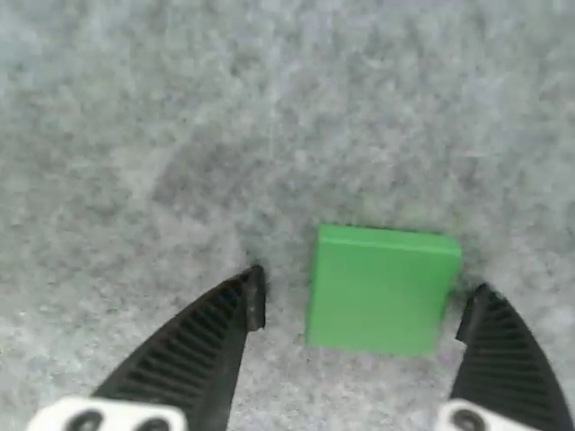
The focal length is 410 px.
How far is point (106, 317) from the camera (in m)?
0.123
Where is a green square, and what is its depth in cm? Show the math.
Location: (382, 282)
Edges: (312, 283), (446, 298)
Apparent size = √((446 − 312)² + (298 − 283)²) = 135 px
Real size ≈ 3.5 cm
Depth = focal length × real size ÷ apparent size = 410 × 3.5 ÷ 135 = 10.6 cm
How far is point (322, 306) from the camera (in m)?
0.110
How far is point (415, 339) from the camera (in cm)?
11.3
